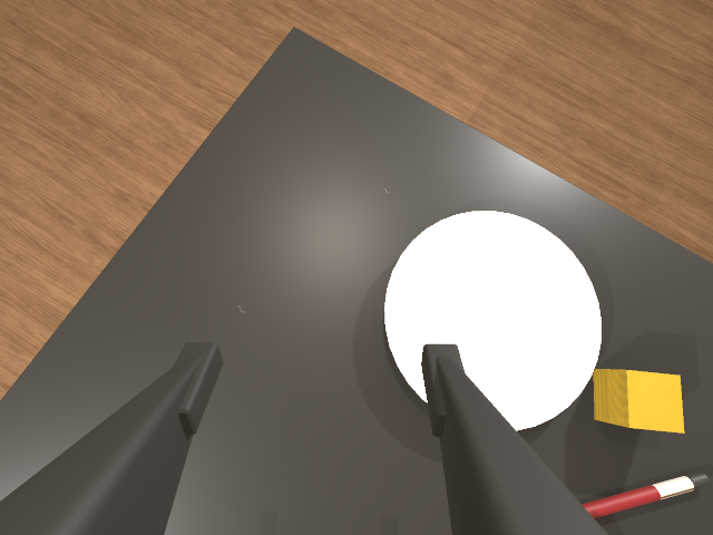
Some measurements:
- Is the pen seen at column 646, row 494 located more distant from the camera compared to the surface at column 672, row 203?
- no
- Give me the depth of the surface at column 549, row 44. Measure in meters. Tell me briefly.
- About 1.40 m from the camera.
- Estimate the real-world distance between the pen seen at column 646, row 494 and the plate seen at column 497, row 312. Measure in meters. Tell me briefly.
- It's about 0.15 m.
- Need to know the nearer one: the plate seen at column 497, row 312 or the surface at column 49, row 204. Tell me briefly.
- Should be the plate seen at column 497, row 312.
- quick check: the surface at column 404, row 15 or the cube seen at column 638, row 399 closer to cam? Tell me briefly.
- Looks like the cube seen at column 638, row 399.
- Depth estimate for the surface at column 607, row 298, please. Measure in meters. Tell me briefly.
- 0.30 m.
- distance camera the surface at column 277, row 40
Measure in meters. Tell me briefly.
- 1.35 m, roughly.
